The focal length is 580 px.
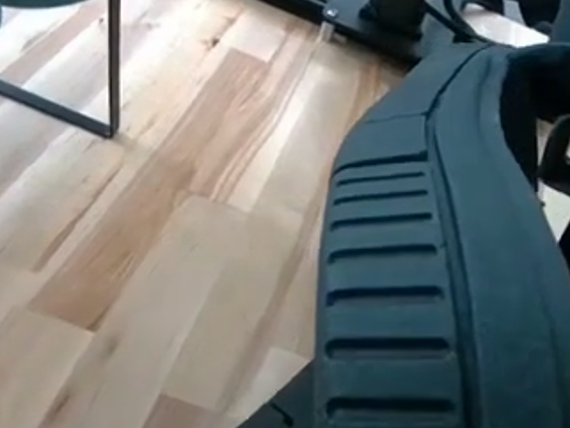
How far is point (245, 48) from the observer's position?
0.532 meters

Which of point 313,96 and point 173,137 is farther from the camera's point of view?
point 313,96

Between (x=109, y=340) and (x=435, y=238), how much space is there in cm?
29.0

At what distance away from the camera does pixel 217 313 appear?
347mm

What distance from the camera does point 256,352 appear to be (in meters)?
0.335

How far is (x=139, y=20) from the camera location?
0.524 metres

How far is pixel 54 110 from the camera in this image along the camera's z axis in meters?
0.428

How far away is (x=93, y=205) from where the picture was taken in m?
0.383

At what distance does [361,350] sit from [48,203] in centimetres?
35.2

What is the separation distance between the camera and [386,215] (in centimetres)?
6.9

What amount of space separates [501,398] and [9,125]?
0.419 m

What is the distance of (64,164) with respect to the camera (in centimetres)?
40.1

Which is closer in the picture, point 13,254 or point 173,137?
point 13,254

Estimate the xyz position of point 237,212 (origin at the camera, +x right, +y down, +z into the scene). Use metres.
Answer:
(-0.031, -0.001, 0.403)

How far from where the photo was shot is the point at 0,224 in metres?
0.359

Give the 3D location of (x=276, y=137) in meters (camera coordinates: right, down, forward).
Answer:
(-0.005, -0.059, 0.463)

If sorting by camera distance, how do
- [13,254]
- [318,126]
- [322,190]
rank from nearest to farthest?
[13,254]
[322,190]
[318,126]

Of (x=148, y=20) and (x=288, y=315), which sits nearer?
(x=288, y=315)

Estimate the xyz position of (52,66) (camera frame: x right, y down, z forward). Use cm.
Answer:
(-16.8, -10.7, 46.0)

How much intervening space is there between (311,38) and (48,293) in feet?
1.165

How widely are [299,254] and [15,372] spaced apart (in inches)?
6.93

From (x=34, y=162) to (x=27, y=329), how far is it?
123mm

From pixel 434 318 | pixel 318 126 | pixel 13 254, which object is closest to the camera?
pixel 434 318
